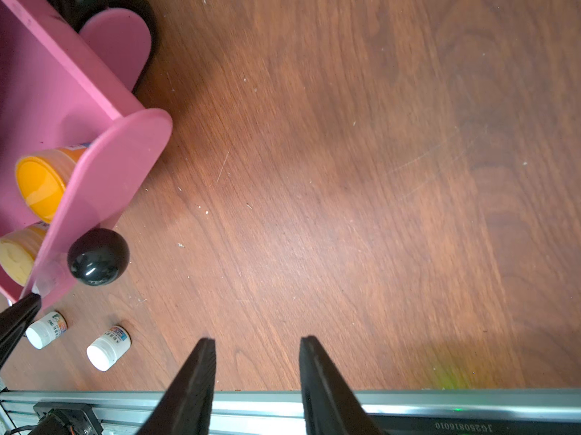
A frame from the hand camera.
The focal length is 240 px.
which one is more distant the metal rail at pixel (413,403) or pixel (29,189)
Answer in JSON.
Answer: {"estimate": "metal rail at pixel (413,403)"}
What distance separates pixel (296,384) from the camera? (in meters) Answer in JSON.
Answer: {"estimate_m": 0.230}
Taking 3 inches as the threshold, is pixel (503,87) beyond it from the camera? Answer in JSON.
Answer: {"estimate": true}
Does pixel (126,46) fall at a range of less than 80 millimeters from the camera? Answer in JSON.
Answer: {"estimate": false}
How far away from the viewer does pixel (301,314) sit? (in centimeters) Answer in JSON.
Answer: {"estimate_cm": 20.4}
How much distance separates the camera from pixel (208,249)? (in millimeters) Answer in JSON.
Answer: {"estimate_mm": 209}
